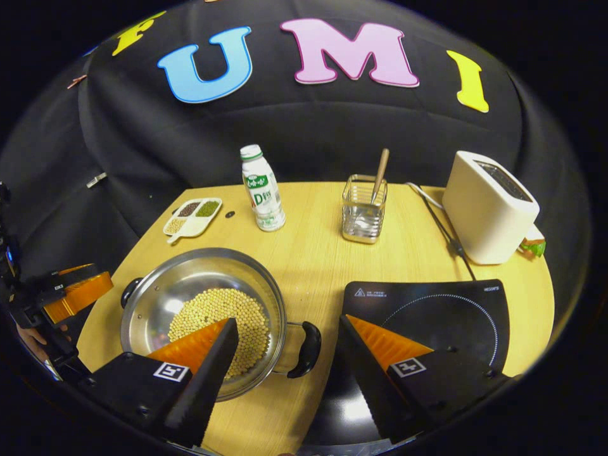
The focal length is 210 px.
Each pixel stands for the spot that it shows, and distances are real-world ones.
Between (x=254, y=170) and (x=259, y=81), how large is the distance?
381mm

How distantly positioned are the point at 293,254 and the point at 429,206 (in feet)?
1.183

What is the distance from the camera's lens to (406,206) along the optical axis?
1.503 ft

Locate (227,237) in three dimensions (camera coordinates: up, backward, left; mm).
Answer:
(-26, -448, 179)

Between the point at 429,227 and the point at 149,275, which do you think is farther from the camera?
the point at 429,227

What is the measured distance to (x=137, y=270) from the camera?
1.213ft

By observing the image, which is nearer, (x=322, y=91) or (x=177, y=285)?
(x=177, y=285)

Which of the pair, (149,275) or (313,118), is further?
(313,118)

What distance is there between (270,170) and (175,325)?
1.165ft

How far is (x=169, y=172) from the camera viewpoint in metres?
0.668

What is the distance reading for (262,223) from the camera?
1.415ft

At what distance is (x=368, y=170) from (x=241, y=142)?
0.435 m

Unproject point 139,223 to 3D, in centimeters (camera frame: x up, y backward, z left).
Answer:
(3.1, -76.9, 82.2)

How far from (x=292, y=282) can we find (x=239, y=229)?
21.3cm

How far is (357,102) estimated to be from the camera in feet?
1.520

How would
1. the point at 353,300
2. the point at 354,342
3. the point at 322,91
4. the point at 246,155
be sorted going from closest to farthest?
the point at 354,342, the point at 353,300, the point at 246,155, the point at 322,91

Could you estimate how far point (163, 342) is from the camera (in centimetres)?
20.5

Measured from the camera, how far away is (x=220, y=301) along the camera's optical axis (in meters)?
0.273

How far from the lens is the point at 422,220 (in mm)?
413

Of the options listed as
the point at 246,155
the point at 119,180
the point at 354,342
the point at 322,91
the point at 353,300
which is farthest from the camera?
the point at 119,180

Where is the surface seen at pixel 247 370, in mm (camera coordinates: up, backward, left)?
(-202, -185, 65)

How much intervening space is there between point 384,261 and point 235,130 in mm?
605

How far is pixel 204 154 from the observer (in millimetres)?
626
